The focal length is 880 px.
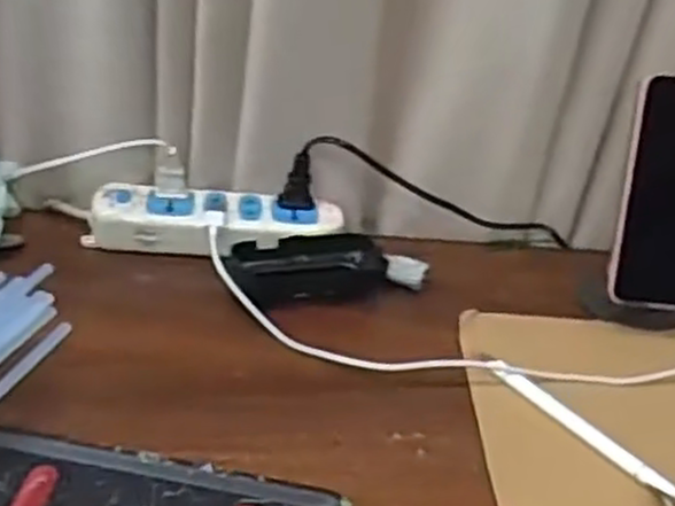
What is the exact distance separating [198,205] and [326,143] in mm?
107

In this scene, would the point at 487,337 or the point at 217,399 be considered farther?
the point at 487,337

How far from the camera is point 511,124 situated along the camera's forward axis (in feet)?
2.184

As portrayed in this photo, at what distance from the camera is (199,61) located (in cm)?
62.2

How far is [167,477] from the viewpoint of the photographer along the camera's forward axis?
0.466m

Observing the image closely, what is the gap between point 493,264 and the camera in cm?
70.5

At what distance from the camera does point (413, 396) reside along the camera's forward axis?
0.553 meters

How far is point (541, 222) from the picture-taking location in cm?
72.3

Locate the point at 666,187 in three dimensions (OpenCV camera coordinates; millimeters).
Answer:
(219, -43, 611)

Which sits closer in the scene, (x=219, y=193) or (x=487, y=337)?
(x=487, y=337)

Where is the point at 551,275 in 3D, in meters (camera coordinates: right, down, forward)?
(0.165, 0.018, 0.694)

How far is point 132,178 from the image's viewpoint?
0.693m

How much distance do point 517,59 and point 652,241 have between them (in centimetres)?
15.6

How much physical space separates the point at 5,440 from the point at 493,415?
0.288 metres

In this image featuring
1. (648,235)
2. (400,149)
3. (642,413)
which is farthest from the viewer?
(400,149)

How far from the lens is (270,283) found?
24.45 inches

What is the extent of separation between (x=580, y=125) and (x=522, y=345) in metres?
0.175

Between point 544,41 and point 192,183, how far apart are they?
274 millimetres

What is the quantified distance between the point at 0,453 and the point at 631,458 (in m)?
0.356

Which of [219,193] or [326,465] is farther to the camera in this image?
[219,193]

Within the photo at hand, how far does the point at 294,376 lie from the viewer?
1.813 feet

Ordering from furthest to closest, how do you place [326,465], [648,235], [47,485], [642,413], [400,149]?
[400,149]
[648,235]
[642,413]
[326,465]
[47,485]

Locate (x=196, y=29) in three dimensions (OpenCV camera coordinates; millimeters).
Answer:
(-96, -152, 604)
